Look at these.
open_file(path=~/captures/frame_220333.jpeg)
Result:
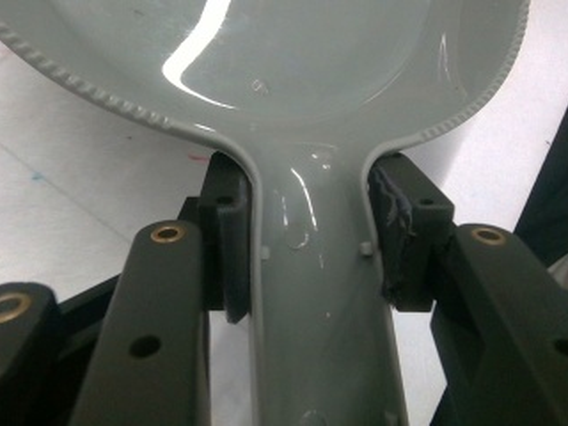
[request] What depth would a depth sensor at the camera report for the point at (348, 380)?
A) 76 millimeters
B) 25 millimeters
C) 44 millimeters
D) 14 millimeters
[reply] A
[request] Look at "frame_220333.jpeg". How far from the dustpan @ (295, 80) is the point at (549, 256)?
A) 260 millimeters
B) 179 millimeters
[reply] A
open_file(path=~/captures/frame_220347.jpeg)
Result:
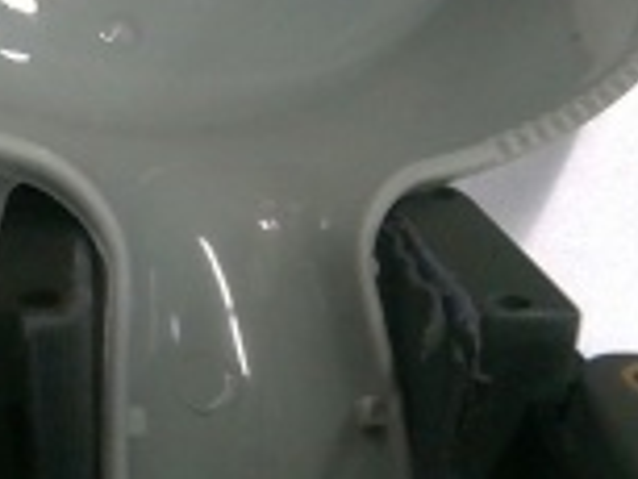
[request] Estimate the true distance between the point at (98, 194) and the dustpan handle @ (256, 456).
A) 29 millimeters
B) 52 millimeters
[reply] A
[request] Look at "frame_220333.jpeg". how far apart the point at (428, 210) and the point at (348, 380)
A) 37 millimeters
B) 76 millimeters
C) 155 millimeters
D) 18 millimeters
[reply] A
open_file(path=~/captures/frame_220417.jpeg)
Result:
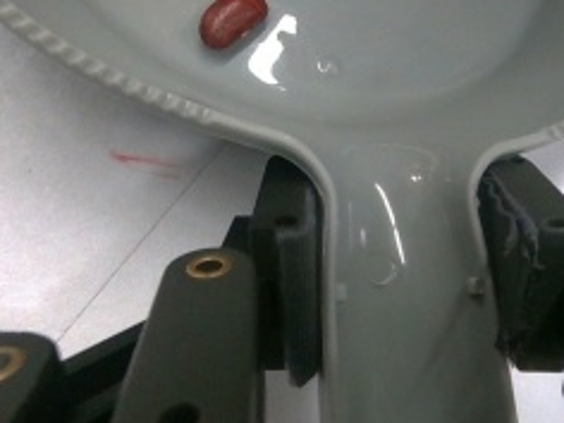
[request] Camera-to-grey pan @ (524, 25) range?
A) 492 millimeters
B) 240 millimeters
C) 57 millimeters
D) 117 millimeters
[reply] D
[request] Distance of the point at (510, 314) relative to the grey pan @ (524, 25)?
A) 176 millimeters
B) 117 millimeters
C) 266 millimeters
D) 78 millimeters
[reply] D
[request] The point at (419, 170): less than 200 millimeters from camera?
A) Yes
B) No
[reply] A
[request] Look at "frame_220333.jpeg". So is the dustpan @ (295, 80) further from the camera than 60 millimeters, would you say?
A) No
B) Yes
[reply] B
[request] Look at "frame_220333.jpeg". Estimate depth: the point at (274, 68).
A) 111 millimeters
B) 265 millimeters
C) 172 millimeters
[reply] A
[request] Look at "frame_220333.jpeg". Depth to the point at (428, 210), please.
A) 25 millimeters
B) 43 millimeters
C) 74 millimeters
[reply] C
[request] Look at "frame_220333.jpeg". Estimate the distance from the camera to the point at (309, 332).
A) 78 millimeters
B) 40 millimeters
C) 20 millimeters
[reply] A
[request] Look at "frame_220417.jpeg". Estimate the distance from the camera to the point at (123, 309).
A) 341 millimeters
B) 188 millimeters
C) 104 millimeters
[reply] C
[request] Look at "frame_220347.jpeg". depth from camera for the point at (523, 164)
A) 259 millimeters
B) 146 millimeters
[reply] B
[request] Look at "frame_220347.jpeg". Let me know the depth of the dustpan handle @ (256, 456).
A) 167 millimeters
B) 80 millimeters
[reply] B
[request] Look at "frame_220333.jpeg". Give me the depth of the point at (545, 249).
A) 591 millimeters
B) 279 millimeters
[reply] B
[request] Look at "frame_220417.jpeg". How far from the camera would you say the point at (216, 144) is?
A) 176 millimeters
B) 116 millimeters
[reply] B
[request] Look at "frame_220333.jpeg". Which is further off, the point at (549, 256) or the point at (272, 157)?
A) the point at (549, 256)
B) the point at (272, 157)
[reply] A
